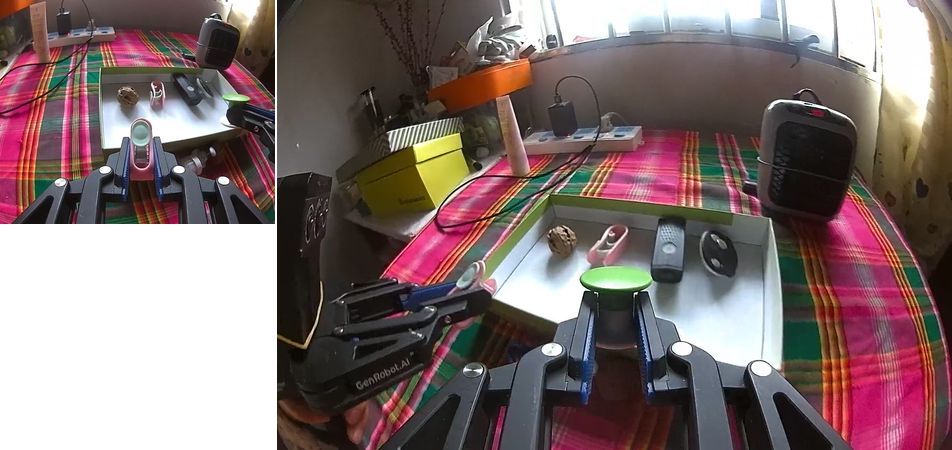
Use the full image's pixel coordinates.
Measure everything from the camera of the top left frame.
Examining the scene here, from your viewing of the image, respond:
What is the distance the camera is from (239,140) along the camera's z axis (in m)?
0.202

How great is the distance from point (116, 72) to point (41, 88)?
0.147 metres

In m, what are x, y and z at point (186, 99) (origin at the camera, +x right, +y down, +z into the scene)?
(0.081, -0.020, 0.234)

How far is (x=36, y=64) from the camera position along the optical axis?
0.262 metres

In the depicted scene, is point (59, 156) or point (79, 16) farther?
point (79, 16)

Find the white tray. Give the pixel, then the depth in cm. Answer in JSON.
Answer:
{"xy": [189, 123], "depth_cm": 21.5}

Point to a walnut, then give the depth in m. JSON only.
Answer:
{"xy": [127, 96], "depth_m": 0.207}

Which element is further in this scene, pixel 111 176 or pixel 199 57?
pixel 199 57

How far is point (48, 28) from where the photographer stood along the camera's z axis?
44.4 cm

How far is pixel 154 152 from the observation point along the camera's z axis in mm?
99

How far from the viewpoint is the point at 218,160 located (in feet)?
0.528

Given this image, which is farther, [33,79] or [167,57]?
[167,57]

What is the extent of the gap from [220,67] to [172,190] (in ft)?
1.227

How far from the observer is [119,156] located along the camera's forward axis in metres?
0.095

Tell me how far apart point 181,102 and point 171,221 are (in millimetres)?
186

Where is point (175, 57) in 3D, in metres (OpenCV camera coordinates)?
(0.098, -0.140, 0.352)

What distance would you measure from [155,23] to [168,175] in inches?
25.18

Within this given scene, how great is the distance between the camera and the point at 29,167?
5.47 inches

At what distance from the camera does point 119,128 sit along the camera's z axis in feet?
0.641
